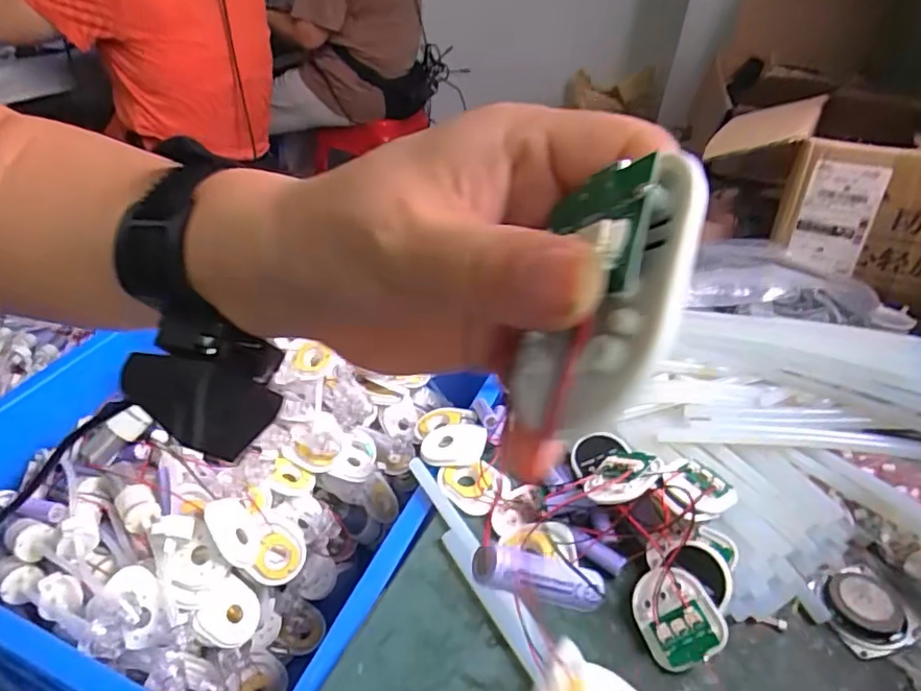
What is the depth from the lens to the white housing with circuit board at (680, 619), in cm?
38.6
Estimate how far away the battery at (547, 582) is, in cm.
19.8
